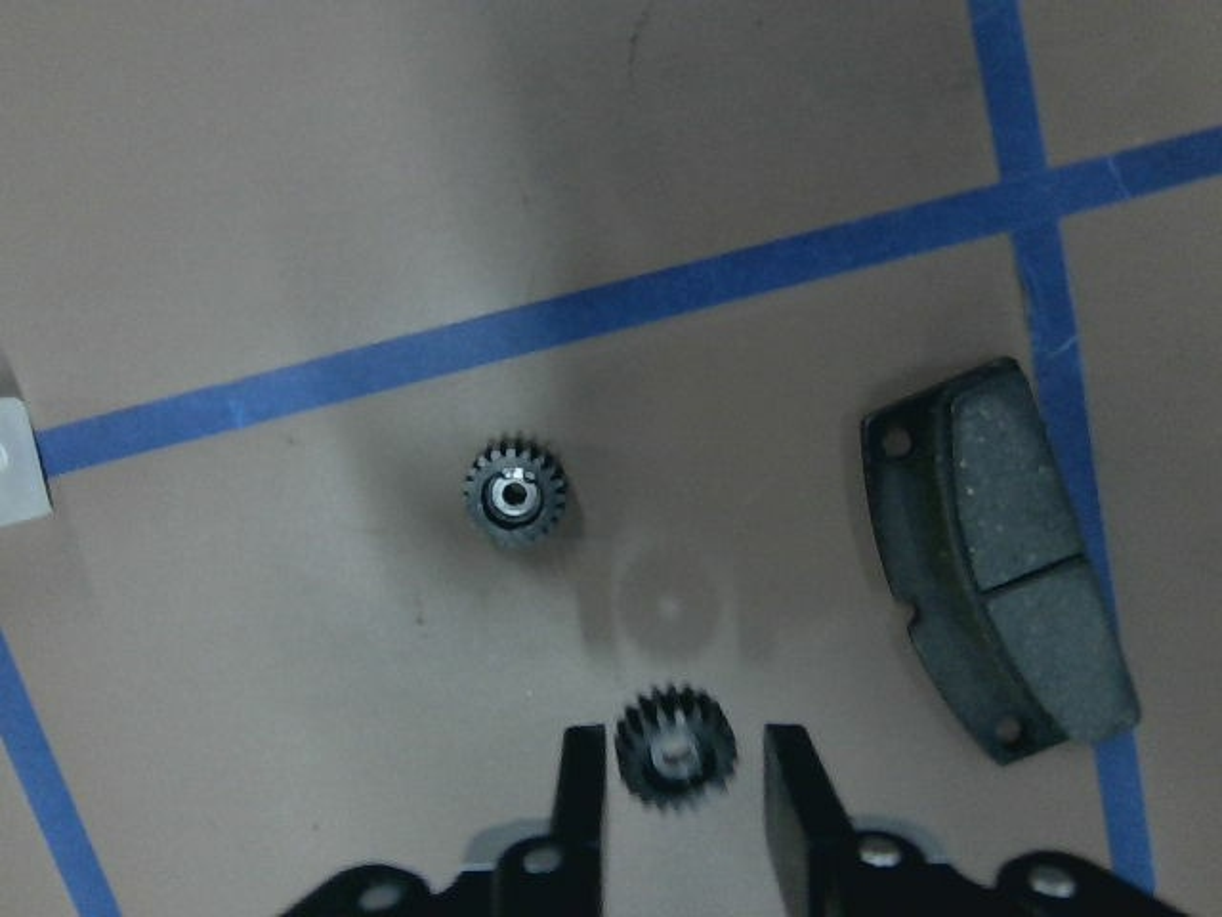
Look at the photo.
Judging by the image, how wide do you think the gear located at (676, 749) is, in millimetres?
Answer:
I'd put it at 20 mm.
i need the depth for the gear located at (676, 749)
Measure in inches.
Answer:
Depth: 5.8 in.
